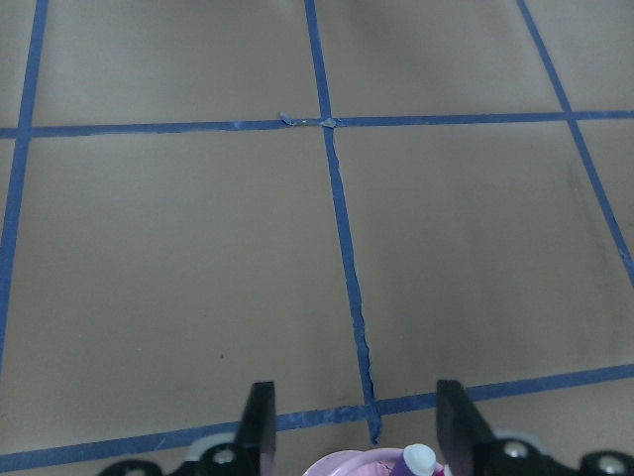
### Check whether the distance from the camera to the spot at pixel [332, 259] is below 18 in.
yes

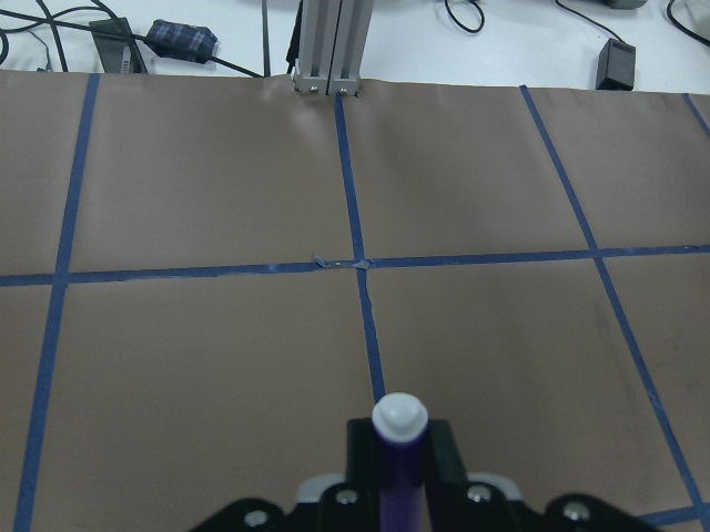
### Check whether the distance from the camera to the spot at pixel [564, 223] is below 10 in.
no

